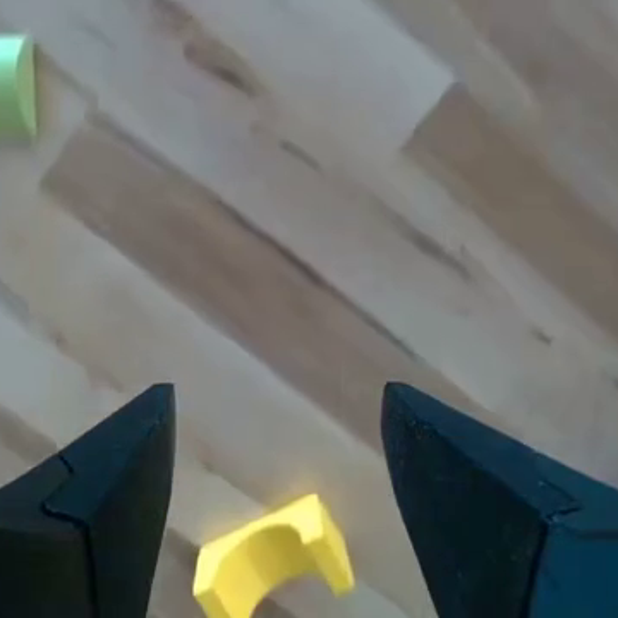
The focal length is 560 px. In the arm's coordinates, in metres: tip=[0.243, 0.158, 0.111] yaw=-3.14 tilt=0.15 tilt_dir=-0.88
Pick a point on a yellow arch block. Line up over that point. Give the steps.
Yellow arch block: at (287, 546)
Going straight down, the gripper lands at: (286, 283)
Offset right in the picture ≈ 0.004 m
Offset up in the picture ≈ -0.116 m
Picture right, in the arm's axes = (cos(yaw), sin(yaw)) = (cos(-3.14), sin(-3.14)) = (-1.000, -0.002)
Picture up, in the arm's axes = (-sin(yaw), cos(yaw)) = (0.002, -1.000)
Move = offset right × picture right + offset up × picture up = 0.004 × (-1.000, -0.002) + (-0.116) × (0.002, -1.000) = (-0.004, 0.116) m
New position = tip + move = (0.243, 0.158) + (-0.004, 0.116) = (0.239, 0.274) m
Distance to move = √((-0.004)² + 0.116²) = 0.116 m
Lined up before the move (within 0.02 m)? 0.116 ≥ 0.02, so no
